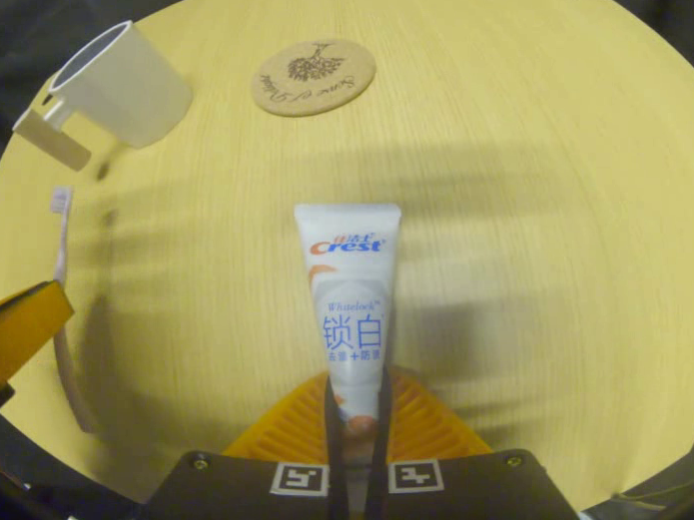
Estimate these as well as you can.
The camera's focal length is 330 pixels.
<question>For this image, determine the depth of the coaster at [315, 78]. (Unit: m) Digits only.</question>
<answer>0.191</answer>
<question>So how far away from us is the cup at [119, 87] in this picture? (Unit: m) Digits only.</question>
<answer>0.143</answer>
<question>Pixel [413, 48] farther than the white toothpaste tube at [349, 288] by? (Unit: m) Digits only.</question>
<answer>0.056</answer>
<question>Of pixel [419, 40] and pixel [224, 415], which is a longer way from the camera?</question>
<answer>pixel [419, 40]</answer>
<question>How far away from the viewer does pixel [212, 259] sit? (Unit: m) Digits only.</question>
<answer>0.180</answer>
